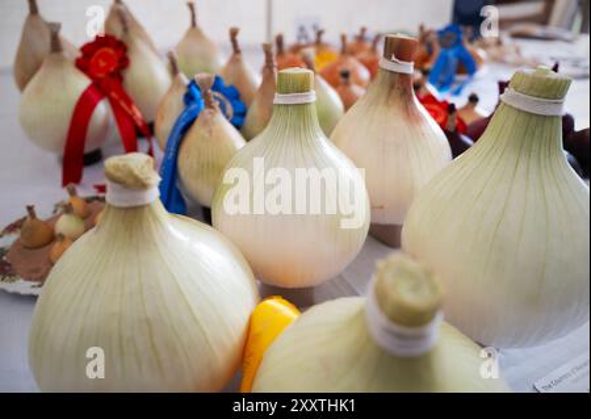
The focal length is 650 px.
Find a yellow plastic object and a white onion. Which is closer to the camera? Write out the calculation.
Yellow plastic object: at (264, 334), depth ≈ 53.5 cm
White onion: at (142, 298), depth ≈ 48.5 cm
Comparison: 48.5 < 53.5
Closer: white onion
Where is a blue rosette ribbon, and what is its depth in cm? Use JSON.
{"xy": [181, 129], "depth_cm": 79.1}
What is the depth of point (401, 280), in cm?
40.4
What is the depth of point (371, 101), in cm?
72.4
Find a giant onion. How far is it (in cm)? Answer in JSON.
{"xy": [376, 342], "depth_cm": 42.8}
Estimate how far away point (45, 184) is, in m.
0.960
